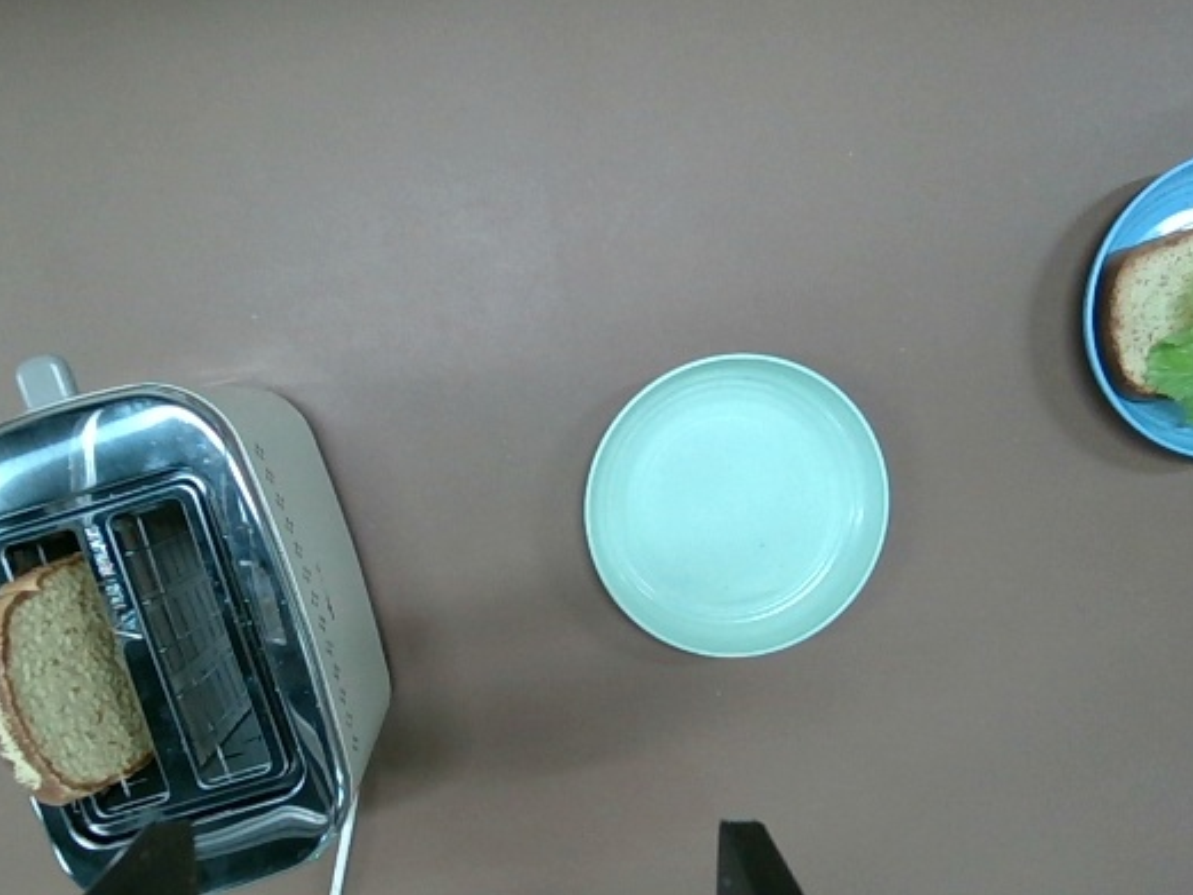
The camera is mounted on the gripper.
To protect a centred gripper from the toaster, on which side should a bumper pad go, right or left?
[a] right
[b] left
[b]
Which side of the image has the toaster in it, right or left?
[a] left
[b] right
[a]
